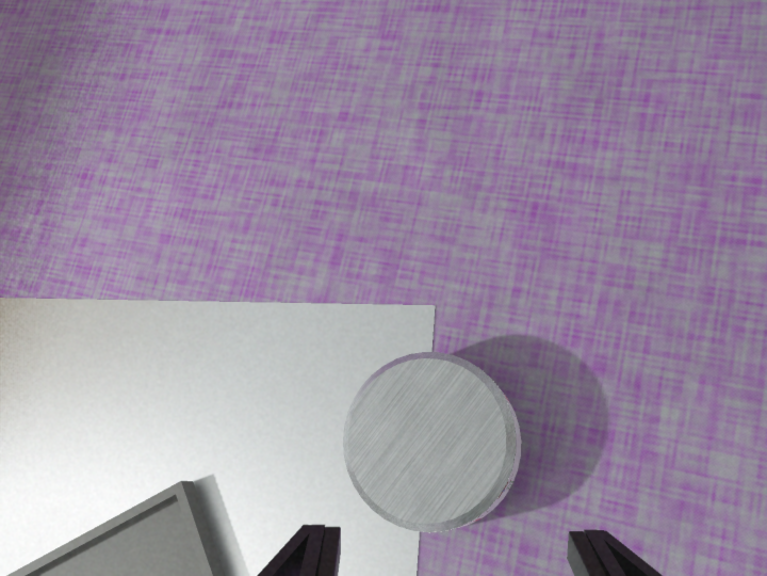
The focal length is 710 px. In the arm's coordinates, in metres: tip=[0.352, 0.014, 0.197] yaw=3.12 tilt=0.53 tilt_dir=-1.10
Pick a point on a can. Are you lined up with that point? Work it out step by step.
Can: at (431, 443)
Going straight down, the gripper lands at: (551, 508)
Error right in the image: about -0.052 m
Error up in the image: about 0.029 m
Image right, in the arm's axes = (cos(yaw), sin(yaw)) = (cos(3.12), sin(3.12)) = (-1.000, 0.022)
Image up, in the arm's axes = (-sin(yaw), cos(yaw)) = (-0.022, -1.000)
Move = error right * image right + error up * image up = -0.052 * (-1.000, 0.022) + 0.029 * (-0.022, -1.000) = (0.051, -0.030) m
New position = tip + move = (0.352, 0.014) + (0.051, -0.030) = (0.403, -0.016) m
Distance to move = sqrt(0.051^2 + (-0.030)^2) = 0.059 m
Lined up (within 0.02 m)? 0.059 >= 0.02, so no
